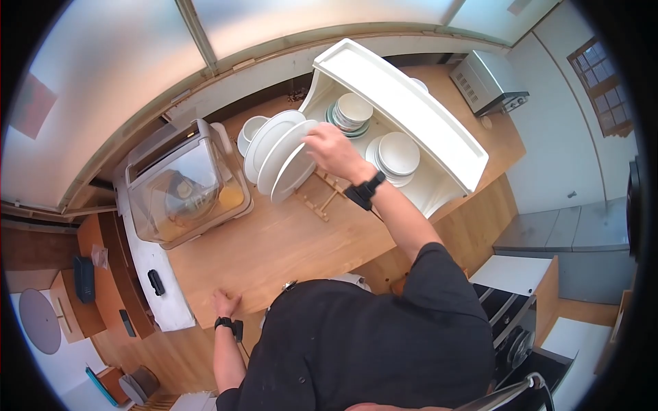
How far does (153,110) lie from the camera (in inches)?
15.41

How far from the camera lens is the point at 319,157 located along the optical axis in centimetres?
43.4

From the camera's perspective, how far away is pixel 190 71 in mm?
444

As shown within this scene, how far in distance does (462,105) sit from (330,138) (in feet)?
3.036

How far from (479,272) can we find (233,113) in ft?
6.807

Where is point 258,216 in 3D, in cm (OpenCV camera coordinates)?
(-21.3, 2.7, 68.3)

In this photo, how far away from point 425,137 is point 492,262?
6.058 feet

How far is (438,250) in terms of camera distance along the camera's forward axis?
33.9cm

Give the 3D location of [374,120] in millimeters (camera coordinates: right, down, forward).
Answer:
(202, -340, 747)

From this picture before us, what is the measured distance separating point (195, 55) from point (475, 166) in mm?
896

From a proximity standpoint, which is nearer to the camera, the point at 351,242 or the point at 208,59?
the point at 208,59

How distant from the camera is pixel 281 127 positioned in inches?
21.45

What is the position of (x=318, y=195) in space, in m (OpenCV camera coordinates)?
(-0.012, -0.043, 0.706)

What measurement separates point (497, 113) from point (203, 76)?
4.874ft

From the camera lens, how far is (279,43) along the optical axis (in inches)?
17.01

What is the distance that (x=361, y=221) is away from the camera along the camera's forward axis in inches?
28.24

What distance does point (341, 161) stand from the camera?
408mm

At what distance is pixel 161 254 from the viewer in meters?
0.652

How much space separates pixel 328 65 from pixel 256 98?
1.108 feet
